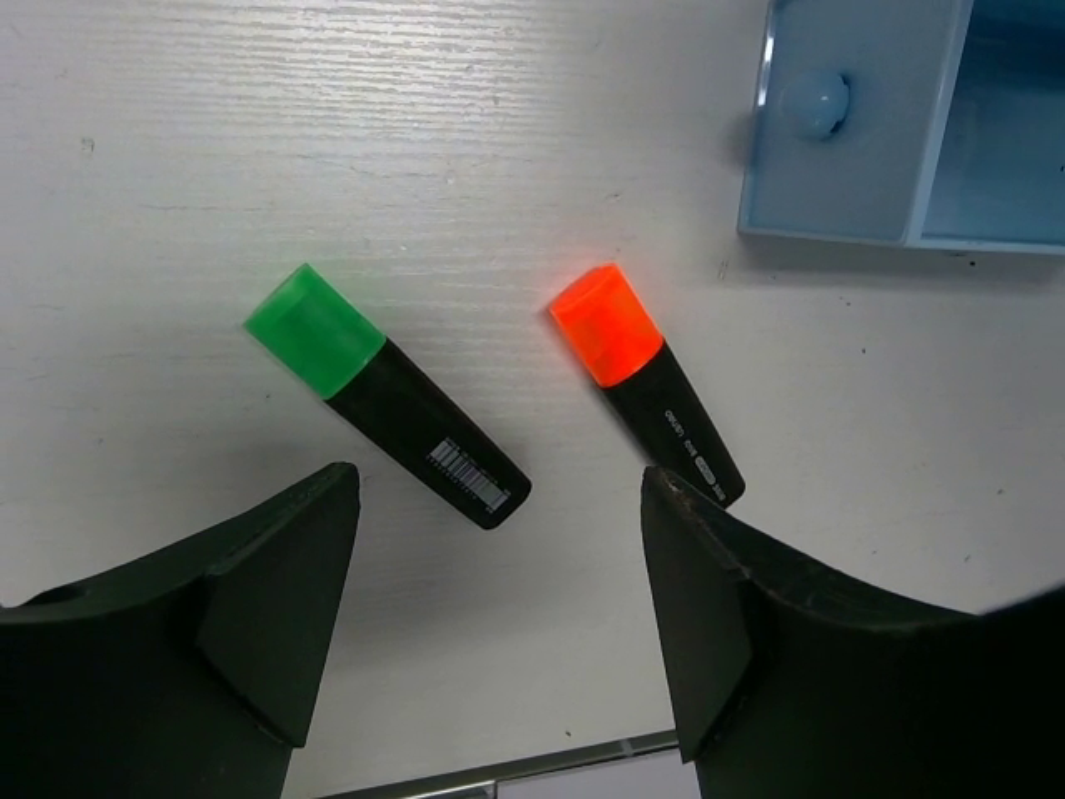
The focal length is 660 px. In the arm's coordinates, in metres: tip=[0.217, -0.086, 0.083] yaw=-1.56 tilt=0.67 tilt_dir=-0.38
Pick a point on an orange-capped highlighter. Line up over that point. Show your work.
Orange-capped highlighter: pixel (608, 328)
Going straight down, the gripper lands at: (447, 407)
Offset right in the picture ≈ 0.051 m
Offset up in the picture ≈ 0.024 m
Picture right, in the arm's axes = (cos(yaw), sin(yaw)) = (cos(-1.56), sin(-1.56)) = (0.011, -1.000)
Picture up, in the arm's axes = (-sin(yaw), cos(yaw)) = (1.000, 0.011)
Move = offset right × picture right + offset up × picture up = 0.051 × (0.011, -1.000) + 0.024 × (1.000, 0.011) = (0.025, -0.051) m
Target = tip + move = (0.217, -0.086) + (0.025, -0.051) = (0.242, -0.137) m
Length of the move = √(0.025² + (-0.051)²) = 0.057 m
Lined up to begin with (within 0.02 m)? 0.057 ≥ 0.02, so no
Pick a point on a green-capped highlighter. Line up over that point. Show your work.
Green-capped highlighter: pixel (305, 323)
Going straight down, the gripper lands at: (447, 407)
Offset right in the picture ≈ -0.041 m
Offset up in the picture ≈ 0.028 m
Picture right, in the arm's axes = (cos(yaw), sin(yaw)) = (cos(-1.56), sin(-1.56)) = (0.011, -1.000)
Picture up, in the arm's axes = (-sin(yaw), cos(yaw)) = (1.000, 0.011)
Move = offset right × picture right + offset up × picture up = -0.041 × (0.011, -1.000) + 0.028 × (1.000, 0.011) = (0.028, 0.041) m
Target = tip + move = (0.217, -0.086) + (0.028, 0.041) = (0.245, -0.045) m
Length of the move = √(0.028² + 0.041²) = 0.050 m
Lined up to begin with (within 0.02 m)? 0.050 ≥ 0.02, so no
